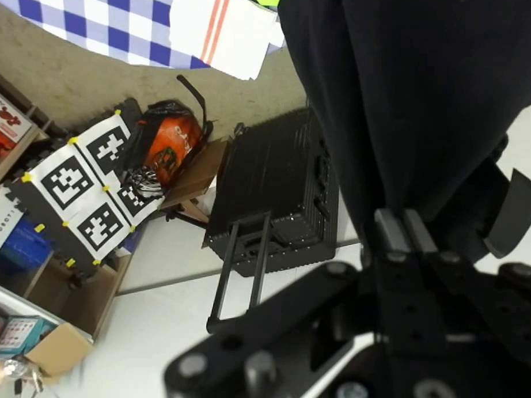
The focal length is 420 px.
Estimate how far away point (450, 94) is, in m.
0.199
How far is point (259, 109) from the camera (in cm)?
174.5
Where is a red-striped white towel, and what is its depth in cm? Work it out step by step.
Location: (222, 27)
Edge pixels: (171, 7), (267, 48)
Span in pixels = sqrt((267 - 171)^2 + (48 - 7)^2) = 104 px
True span ≈ 17.6 cm
Distance = focal length * true span / span in pixels = 420 * 17.6 / 104 = 71.1 cm
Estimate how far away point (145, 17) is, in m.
0.770
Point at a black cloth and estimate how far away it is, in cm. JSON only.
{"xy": [426, 59], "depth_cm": 19.8}
